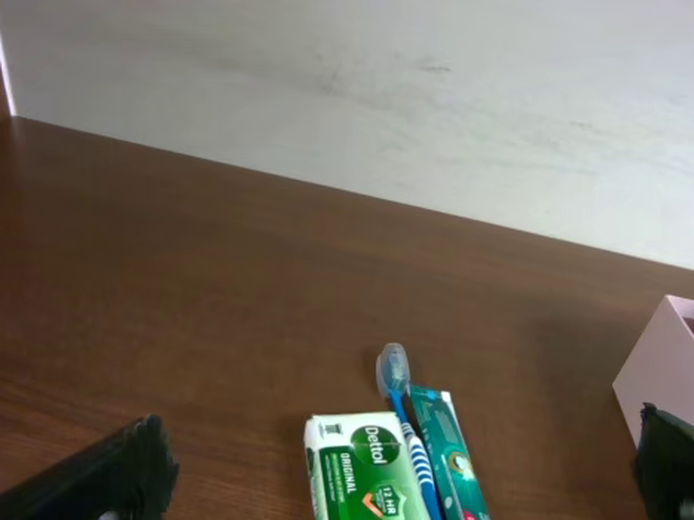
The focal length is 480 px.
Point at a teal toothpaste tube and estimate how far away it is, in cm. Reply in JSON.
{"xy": [458, 488], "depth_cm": 26.3}
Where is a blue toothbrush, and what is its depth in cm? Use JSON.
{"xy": [393, 372], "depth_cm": 32.9}
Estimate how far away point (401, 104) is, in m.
0.567
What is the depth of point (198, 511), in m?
0.243
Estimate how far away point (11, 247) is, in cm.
39.0
